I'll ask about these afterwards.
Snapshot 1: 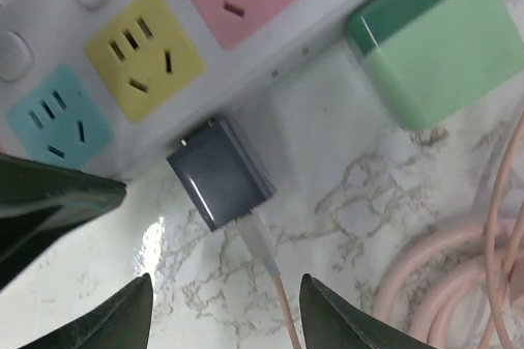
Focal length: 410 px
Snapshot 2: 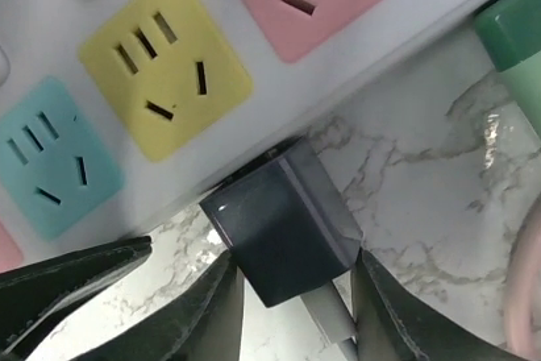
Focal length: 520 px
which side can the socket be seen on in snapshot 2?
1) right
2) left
2) left
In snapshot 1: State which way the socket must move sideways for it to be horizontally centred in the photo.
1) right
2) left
1) right
